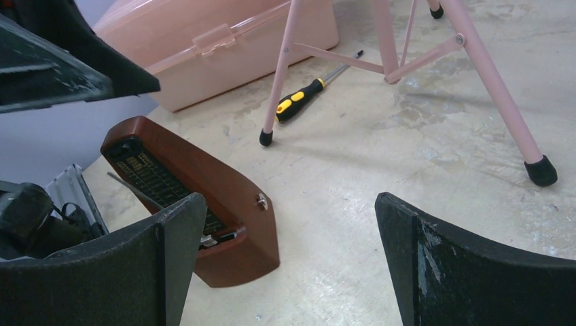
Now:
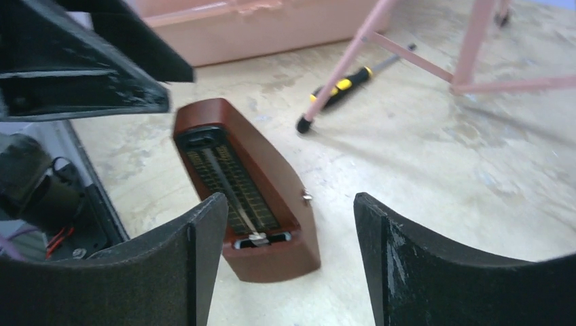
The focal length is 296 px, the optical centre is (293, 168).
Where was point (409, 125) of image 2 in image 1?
[359, 120]
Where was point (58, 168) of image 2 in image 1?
[68, 213]
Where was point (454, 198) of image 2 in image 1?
[399, 176]
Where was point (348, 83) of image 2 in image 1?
[301, 94]
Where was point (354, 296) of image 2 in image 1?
[310, 281]
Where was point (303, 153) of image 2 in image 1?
[267, 163]
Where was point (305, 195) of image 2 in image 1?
[260, 198]
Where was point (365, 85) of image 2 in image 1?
[320, 94]
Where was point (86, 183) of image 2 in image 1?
[91, 222]
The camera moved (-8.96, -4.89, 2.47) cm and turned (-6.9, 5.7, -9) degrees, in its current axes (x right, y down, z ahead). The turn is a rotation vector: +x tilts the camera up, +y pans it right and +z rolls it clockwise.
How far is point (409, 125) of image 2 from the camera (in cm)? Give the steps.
Match in image 1: (359, 120)
Lens distortion: small
With the camera's turn undone = (359, 120) rotated by (6.9, -5.7, 9) degrees = (339, 93)
Shift in x = 339 - 409 = -70 px
Pixels from centre = 339 - 293 = 46 px
Depth = (focal length × move right - pixels from centre × move ahead) / shift = (296 × (-8.96) - 46 × 2.47) / (-70) = (-2652.16 - 113.62) / (-70) = -2765.78 / (-70) = 39.5 cm
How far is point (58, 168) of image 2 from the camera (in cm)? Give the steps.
Match in image 1: (68, 213)
Lens distortion: small
With the camera's turn undone = (68, 213) rotated by (6.9, -5.7, 9) degrees = (17, 138)
Shift in x = 17 - 58 = -41 px
Pixels from centre = 17 - 293 = -276 px
Depth = (focal length × move right - pixels from centre × move ahead) / shift = (296 × (-8.96) - (-276) × 2.47) / (-41) = (-2652.16 - (-681.72)) / (-41) = -1970.44 / (-41) = 48.1 cm
